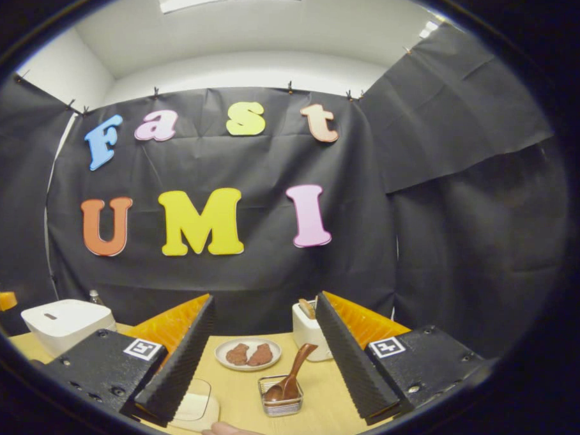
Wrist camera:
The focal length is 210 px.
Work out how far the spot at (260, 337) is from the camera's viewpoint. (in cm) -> From the lens, the spot at (260, 337) is about 62.2 centimeters away.
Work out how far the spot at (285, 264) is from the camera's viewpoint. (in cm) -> From the lens, the spot at (285, 264) is about 82.5 centimeters away.
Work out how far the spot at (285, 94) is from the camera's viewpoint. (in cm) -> From the lens, the spot at (285, 94) is about 95.6 centimeters away.
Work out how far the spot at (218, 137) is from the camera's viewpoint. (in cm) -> From the lens, the spot at (218, 137) is about 82.9 centimeters away.
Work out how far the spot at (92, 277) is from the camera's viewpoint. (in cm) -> From the lens, the spot at (92, 277) is about 57.6 centimeters away.
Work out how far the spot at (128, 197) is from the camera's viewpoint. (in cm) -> From the lens, the spot at (128, 197) is about 69.4 centimeters away.
